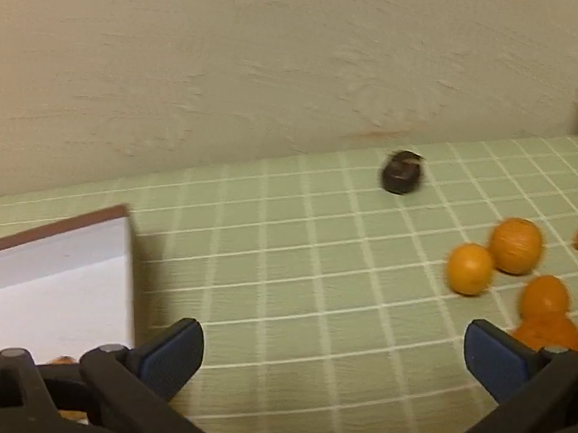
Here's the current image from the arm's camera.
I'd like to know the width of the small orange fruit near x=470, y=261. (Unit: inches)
1.2
